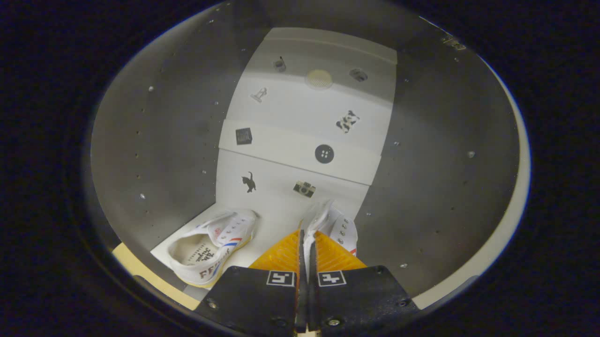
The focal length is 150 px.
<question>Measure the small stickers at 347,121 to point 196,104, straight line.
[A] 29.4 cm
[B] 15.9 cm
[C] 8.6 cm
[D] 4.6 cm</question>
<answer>[A]</answer>
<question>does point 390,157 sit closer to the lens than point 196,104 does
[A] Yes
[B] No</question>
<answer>[B]</answer>
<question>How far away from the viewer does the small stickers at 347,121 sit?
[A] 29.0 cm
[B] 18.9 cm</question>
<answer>[A]</answer>
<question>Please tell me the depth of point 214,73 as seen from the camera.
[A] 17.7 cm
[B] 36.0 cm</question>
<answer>[A]</answer>
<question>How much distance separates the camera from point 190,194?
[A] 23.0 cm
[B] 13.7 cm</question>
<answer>[A]</answer>
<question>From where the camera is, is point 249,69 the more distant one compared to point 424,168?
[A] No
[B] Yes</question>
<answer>[B]</answer>
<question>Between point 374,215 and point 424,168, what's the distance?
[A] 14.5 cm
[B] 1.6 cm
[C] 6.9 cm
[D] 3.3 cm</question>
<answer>[A]</answer>
